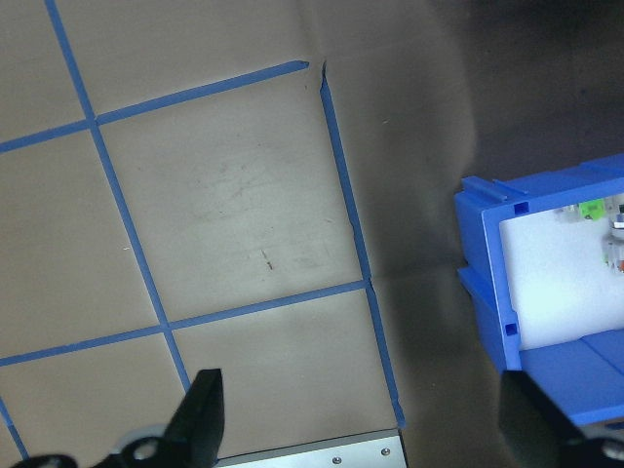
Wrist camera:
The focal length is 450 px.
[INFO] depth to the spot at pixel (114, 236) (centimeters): 49.5
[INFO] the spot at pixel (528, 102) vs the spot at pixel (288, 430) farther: spot at pixel (288, 430)
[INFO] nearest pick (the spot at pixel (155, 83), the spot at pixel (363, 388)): spot at pixel (155, 83)
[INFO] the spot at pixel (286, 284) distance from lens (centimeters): 49.9
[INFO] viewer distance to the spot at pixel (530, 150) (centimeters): 45.1
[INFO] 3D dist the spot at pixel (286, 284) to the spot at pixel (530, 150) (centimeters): 28.8
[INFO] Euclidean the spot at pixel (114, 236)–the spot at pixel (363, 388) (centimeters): 32.9
